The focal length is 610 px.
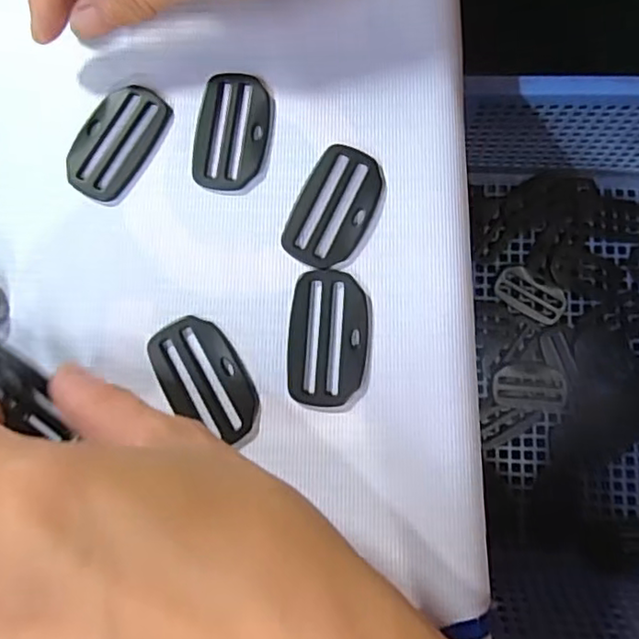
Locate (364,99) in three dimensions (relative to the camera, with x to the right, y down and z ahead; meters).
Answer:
(0.018, -0.086, 0.222)

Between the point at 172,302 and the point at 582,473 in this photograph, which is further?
the point at 582,473

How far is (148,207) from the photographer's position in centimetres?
22.4

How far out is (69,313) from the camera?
8.86 inches

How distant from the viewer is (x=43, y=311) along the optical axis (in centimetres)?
22.5

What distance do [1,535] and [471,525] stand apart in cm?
14.3

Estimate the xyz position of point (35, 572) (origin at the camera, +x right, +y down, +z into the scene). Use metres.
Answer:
(-0.059, 0.050, 0.140)

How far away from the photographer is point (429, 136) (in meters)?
0.222

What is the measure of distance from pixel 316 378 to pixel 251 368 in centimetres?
2.4

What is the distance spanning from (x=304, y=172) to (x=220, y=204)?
0.034 metres

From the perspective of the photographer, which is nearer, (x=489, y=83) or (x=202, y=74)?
(x=202, y=74)

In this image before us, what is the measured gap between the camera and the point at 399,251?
0.220m

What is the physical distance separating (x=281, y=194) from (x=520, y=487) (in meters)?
0.269

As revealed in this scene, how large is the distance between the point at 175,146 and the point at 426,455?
0.145m

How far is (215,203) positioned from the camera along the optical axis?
0.224m

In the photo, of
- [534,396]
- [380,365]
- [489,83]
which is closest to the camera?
[380,365]

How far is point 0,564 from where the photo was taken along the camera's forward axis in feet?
0.463

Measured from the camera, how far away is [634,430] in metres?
0.396

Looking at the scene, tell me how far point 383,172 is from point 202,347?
0.092m

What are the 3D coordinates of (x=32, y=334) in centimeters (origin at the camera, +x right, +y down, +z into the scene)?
(-10.3, 0.2, 22.5)

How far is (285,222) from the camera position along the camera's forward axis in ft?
0.731

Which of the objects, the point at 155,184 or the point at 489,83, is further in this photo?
the point at 489,83

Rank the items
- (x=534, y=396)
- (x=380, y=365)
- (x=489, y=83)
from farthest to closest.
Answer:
1. (x=534, y=396)
2. (x=489, y=83)
3. (x=380, y=365)
